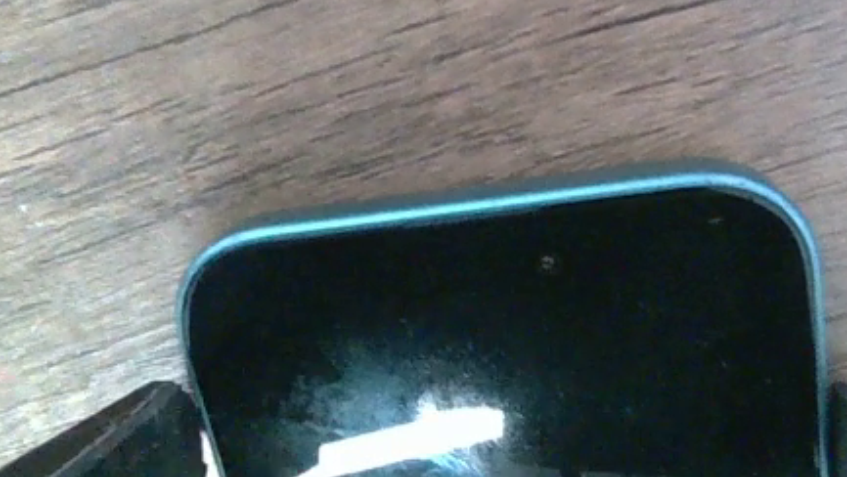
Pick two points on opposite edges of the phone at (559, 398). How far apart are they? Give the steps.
True span ≈ 7.3 cm
Edges: (200, 407), (826, 392)
Span in pixels = sqrt((826 - 200)^2 + (407 - 392)^2) = 626 px
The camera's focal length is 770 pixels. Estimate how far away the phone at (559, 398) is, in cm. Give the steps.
Depth = focal length * true span / span in pixels = 770 * 7.3 / 626 = 9.0 cm
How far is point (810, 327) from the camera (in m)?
0.085
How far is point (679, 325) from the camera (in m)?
0.086
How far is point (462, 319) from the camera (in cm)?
8.7
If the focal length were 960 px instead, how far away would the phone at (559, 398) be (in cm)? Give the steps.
Depth = focal length * true span / span in pixels = 960 * 7.3 / 626 = 11.2 cm
